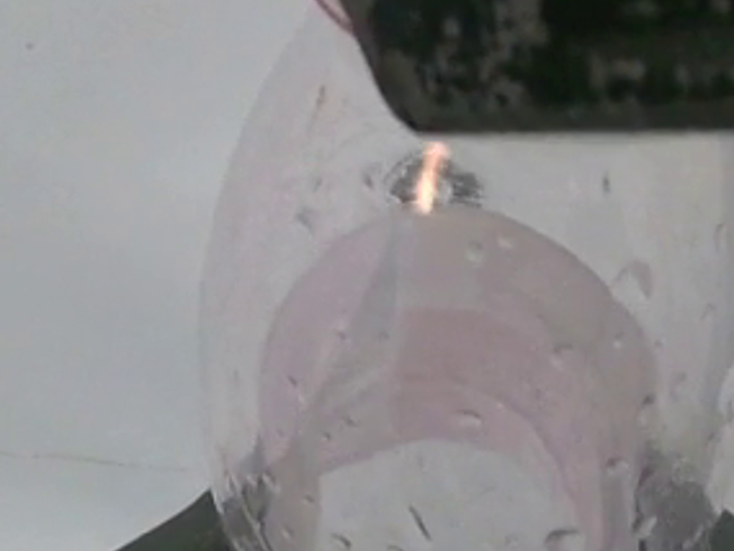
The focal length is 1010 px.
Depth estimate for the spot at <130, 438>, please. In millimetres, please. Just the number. 358
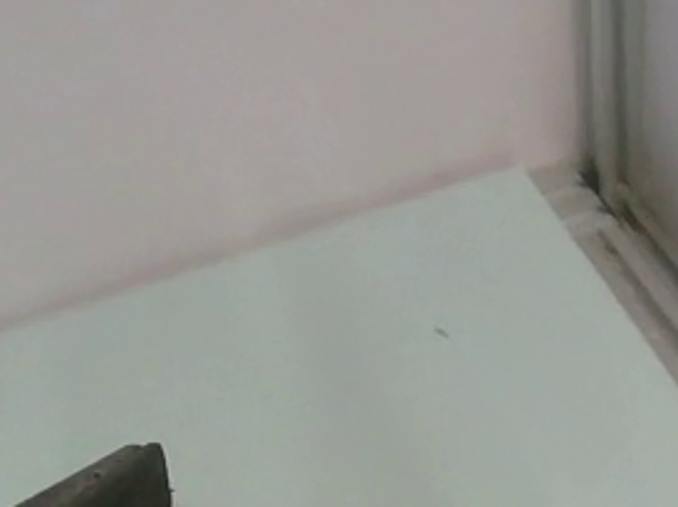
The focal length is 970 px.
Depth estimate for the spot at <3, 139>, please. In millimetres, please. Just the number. 546
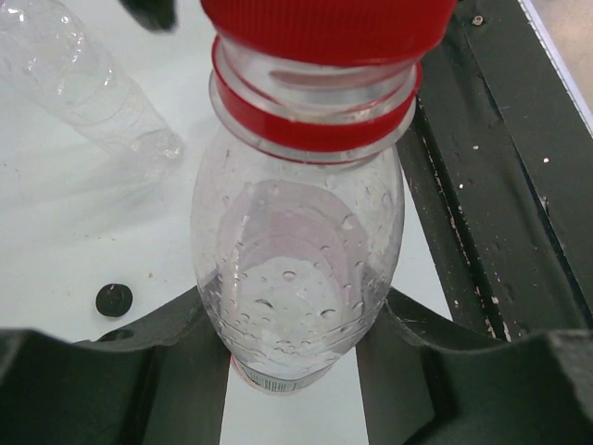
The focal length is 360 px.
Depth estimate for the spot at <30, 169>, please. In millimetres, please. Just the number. 395
